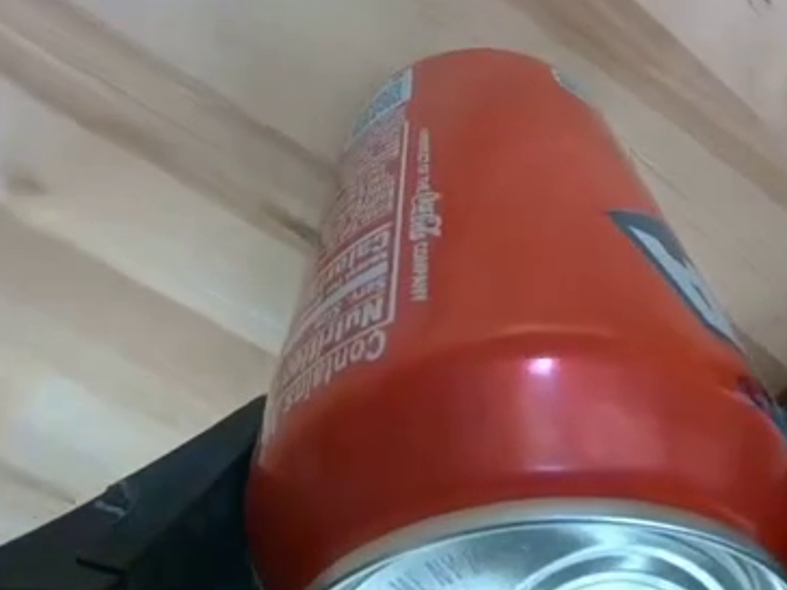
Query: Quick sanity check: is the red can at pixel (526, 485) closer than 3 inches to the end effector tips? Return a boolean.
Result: true
